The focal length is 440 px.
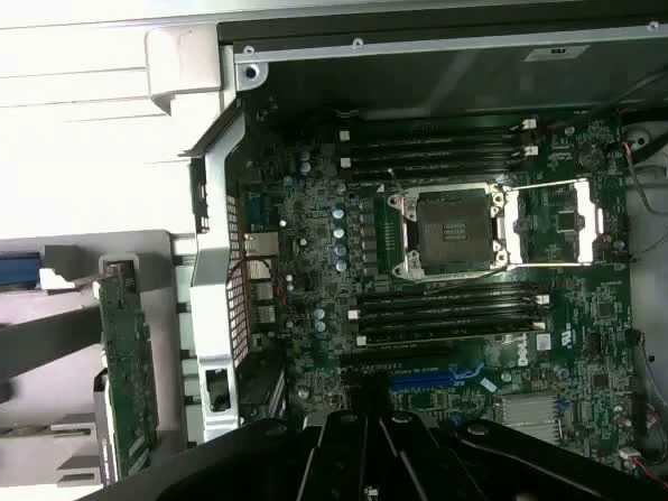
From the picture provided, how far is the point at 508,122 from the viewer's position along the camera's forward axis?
1.144 feet

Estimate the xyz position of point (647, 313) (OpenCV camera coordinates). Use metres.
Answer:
(0.267, 0.053, 0.368)

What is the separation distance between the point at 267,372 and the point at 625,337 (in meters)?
0.290

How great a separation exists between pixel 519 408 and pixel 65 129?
440 mm

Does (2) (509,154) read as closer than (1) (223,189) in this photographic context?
No

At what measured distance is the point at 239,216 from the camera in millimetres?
319

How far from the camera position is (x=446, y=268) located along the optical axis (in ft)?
1.157

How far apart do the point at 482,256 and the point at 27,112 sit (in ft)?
1.297

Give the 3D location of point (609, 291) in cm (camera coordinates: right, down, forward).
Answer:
(22.4, 3.4, 35.3)

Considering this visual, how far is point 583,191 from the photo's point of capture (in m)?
0.305

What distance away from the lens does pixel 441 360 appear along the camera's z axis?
0.353m

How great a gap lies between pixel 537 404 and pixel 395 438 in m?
0.304

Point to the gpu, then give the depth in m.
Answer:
(129, 369), 0.316 m

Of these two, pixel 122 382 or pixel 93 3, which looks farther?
pixel 93 3

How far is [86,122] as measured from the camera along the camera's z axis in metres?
0.371

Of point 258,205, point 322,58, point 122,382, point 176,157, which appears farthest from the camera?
point 176,157

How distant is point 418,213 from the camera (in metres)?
0.349

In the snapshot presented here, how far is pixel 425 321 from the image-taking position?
350 millimetres
